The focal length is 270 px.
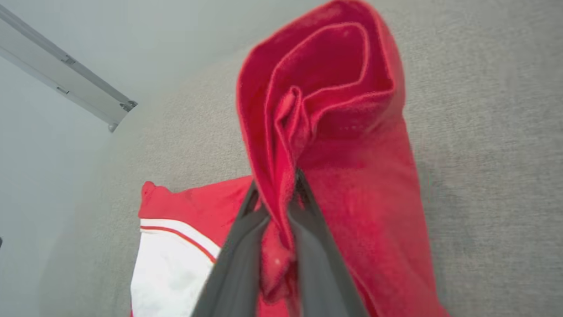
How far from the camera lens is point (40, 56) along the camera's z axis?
849 mm

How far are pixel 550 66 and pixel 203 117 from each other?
14.16 inches

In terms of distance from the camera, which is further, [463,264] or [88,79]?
[88,79]

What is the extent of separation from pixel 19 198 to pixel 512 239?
43.77 inches

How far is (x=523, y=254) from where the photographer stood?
0.489 ft

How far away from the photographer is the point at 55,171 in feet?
2.79

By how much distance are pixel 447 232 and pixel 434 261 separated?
20 mm

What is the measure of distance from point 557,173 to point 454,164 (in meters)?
0.05

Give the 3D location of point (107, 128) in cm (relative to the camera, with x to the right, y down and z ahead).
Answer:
(-66.2, -11.6, 99.3)

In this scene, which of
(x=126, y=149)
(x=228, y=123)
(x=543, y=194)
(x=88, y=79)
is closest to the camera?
(x=543, y=194)

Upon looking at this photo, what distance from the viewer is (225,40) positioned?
747 mm

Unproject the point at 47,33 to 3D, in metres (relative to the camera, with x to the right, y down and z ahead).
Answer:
(-0.724, -0.387, 0.772)

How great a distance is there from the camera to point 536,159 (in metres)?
0.16

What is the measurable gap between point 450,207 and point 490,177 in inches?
1.17

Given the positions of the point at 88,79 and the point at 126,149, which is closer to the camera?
the point at 126,149

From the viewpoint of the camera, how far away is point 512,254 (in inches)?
5.96

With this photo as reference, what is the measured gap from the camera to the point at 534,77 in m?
0.18

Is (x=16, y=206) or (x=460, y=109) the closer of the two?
(x=460, y=109)

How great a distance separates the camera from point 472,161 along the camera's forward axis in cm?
18.1

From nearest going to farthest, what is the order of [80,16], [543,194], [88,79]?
[543,194] → [80,16] → [88,79]

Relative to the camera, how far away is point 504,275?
0.492ft

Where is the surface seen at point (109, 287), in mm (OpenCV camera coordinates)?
(-213, 160, 324)
